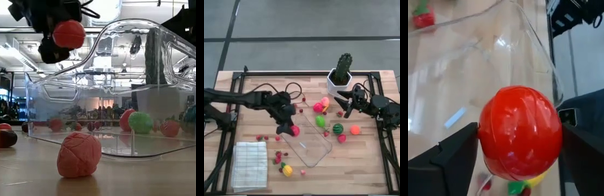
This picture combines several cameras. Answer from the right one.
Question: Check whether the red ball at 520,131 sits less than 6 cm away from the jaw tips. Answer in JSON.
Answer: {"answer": true}

